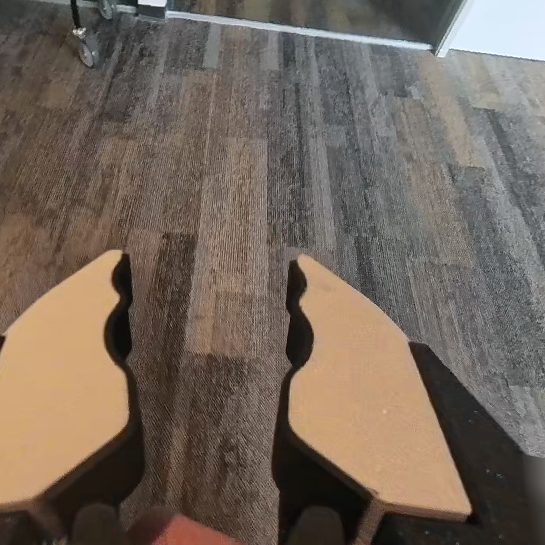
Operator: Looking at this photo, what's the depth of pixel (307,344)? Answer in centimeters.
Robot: 9 centimeters
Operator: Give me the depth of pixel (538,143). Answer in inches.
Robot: 87 inches
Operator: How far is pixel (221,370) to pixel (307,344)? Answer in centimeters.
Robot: 118 centimeters
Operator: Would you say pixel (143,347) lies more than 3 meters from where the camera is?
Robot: no
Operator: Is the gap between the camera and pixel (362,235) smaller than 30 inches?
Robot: no
